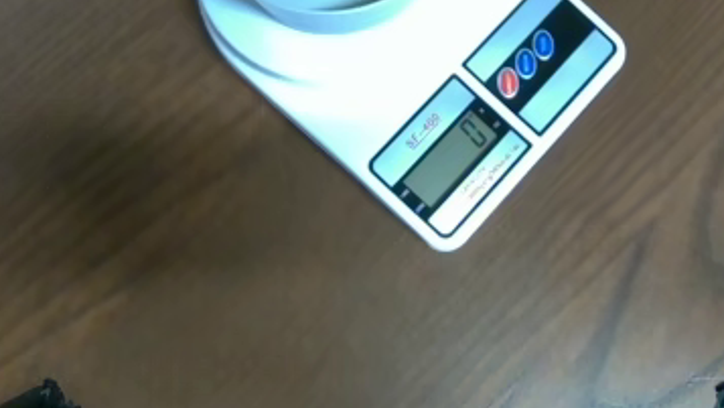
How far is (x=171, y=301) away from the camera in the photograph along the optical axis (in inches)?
13.64

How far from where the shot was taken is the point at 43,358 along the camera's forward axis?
1.129ft

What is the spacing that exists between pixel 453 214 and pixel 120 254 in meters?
0.175

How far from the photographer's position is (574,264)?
33.7 cm

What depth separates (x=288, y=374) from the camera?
0.335 m

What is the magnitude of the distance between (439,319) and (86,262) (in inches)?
7.36

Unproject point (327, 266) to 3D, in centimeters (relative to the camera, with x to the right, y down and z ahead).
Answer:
(-1.7, 3.3, 34.5)

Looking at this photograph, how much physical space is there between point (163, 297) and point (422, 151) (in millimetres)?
154

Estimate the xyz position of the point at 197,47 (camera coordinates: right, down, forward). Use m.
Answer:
(-0.092, -0.088, 0.376)

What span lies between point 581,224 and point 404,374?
12.1cm

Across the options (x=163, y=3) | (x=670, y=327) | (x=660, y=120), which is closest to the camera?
(x=670, y=327)

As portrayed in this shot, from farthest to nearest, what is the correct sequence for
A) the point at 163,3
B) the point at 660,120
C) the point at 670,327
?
the point at 163,3 > the point at 660,120 > the point at 670,327

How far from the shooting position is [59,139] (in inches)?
14.54

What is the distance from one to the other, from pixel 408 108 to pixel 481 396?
0.491 feet

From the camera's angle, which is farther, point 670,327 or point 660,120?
point 660,120

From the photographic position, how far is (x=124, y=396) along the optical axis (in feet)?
1.107

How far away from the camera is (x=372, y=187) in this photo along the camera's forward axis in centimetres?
33.2

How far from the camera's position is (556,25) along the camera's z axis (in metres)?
0.346

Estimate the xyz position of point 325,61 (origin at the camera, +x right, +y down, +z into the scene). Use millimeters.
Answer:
(-18, -71, 332)

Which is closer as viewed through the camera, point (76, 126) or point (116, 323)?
point (116, 323)

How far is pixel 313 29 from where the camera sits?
1.050 feet

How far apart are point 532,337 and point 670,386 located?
0.238 feet
